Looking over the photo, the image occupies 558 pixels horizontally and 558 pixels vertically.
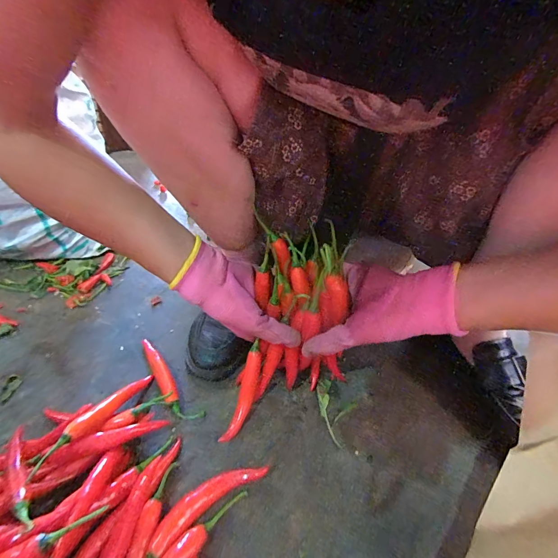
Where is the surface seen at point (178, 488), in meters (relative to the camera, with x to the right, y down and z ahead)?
(-0.099, 0.208, 0.335)

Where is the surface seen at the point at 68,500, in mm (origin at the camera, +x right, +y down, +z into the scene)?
(-174, 184, 281)

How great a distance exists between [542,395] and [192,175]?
1.206 feet

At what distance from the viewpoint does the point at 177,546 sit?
29.1cm

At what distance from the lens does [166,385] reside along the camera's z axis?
1.401 ft

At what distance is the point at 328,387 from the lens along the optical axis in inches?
16.87

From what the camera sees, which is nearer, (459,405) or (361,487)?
(361,487)

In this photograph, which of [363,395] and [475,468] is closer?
[475,468]

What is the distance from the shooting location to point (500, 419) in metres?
0.370

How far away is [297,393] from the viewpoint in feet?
1.386

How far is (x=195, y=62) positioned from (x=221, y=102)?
0.119ft

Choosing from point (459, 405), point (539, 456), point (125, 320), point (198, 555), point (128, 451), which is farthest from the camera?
point (125, 320)

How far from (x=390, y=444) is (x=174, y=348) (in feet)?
0.978

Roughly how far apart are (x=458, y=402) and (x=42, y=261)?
27.78 inches

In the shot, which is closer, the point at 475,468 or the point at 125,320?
the point at 475,468

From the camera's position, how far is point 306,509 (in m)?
0.330

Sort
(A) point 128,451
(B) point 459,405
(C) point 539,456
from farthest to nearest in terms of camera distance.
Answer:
(B) point 459,405
(A) point 128,451
(C) point 539,456

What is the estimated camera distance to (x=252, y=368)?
0.399m

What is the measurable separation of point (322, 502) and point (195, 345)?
236mm

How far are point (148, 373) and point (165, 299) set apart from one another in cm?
14.3

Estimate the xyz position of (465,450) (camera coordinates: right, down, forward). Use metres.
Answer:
(0.202, 0.186, 0.367)

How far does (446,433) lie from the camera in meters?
0.382

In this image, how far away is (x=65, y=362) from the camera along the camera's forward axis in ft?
1.499
